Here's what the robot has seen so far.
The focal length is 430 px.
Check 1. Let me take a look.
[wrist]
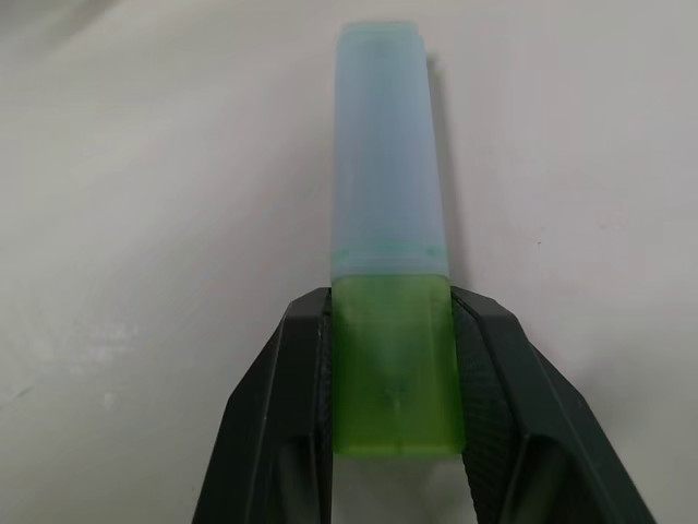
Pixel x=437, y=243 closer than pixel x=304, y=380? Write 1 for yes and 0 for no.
0
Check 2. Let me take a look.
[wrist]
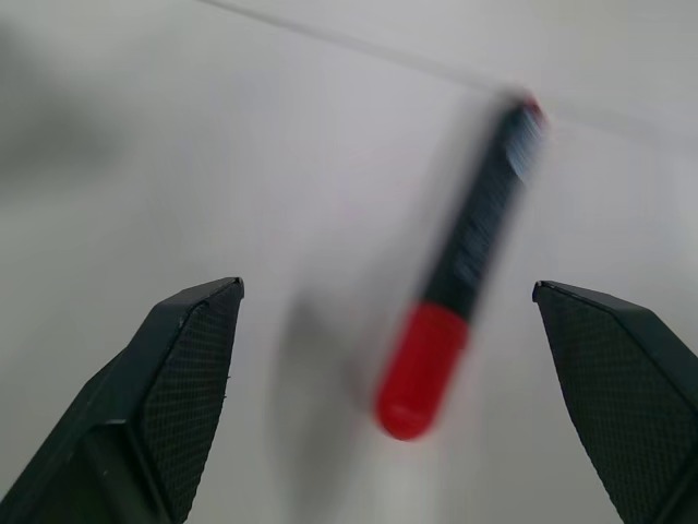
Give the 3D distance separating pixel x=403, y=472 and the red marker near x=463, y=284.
5.2 cm
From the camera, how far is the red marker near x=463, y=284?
12.2 cm
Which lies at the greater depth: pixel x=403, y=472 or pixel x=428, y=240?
Pixel x=428, y=240
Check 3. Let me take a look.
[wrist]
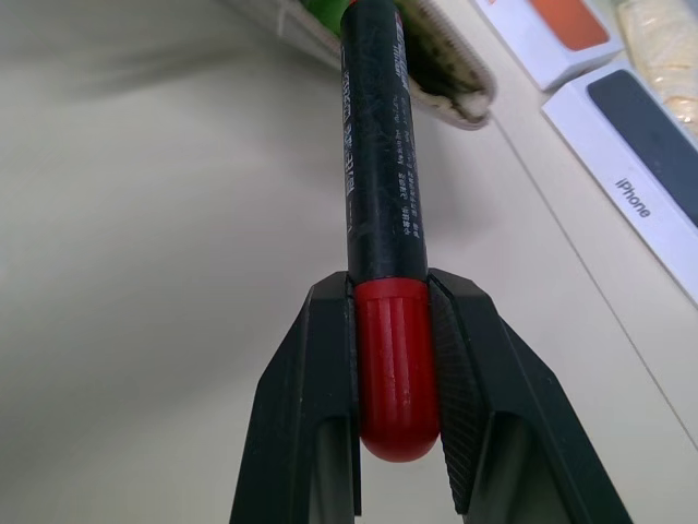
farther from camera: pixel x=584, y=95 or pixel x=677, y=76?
Pixel x=677, y=76
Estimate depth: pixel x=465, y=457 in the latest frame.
6.4 cm
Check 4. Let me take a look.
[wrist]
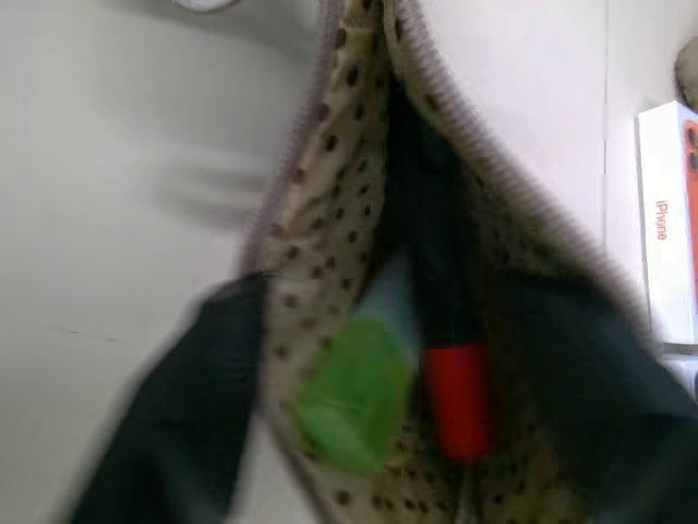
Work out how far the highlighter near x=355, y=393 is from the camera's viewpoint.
12.9 cm
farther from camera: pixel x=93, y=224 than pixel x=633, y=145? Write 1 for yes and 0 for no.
0
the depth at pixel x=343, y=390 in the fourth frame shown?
12.8 cm
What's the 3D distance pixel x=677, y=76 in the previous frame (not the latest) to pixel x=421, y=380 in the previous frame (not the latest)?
40.2 cm
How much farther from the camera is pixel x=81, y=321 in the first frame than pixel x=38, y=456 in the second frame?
5.3 cm
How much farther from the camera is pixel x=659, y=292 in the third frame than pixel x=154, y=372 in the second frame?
20.7 cm
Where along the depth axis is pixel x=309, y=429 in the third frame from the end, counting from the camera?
10.7 cm
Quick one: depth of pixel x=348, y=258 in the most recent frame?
14.4 cm
